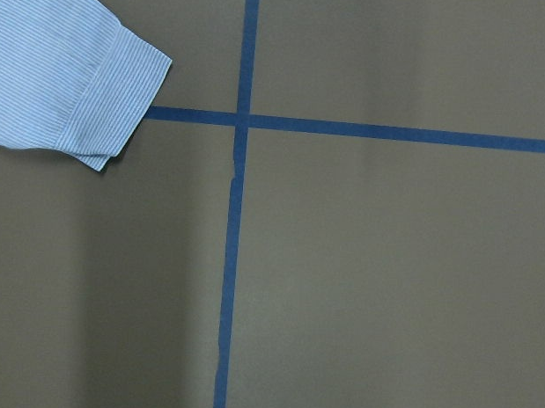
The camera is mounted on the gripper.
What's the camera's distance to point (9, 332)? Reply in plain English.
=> Relative to the camera, point (9, 332) sits at a depth of 0.328 metres.
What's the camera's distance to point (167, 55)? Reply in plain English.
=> Relative to the camera, point (167, 55) sits at a depth of 0.306 metres.
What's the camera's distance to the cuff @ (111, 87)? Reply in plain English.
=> Relative to the camera, the cuff @ (111, 87) sits at a depth of 0.304 metres.
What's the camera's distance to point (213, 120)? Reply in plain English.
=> Relative to the camera, point (213, 120) sits at a depth of 0.312 metres.
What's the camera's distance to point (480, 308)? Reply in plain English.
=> Relative to the camera, point (480, 308) sits at a depth of 0.337 metres.
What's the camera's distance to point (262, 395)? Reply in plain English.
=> Relative to the camera, point (262, 395) sits at a depth of 0.341 metres.
